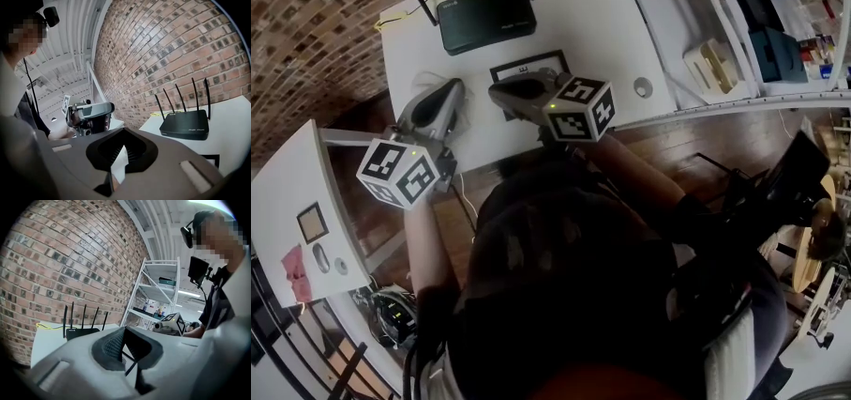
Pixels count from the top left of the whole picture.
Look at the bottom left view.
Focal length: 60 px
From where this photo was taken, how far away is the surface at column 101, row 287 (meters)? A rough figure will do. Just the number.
0.54

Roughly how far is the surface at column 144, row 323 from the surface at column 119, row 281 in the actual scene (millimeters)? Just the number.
1434

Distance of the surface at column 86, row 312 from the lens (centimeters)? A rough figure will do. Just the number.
47

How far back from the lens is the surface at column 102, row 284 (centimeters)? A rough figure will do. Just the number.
54

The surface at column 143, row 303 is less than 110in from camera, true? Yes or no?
yes

